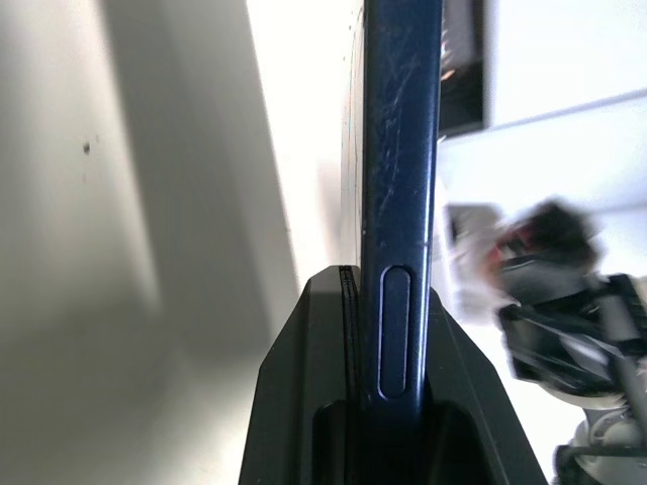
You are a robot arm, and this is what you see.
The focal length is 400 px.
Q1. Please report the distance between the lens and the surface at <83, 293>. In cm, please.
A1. 9.5 centimetres.

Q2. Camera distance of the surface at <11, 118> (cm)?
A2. 8.5 centimetres.

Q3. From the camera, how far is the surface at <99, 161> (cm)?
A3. 10.4 centimetres.

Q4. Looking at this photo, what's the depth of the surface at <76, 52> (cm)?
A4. 10.1 centimetres.

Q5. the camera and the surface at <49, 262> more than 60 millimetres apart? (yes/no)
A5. Yes.

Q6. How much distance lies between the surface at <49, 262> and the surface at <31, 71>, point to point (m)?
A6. 0.044 metres.

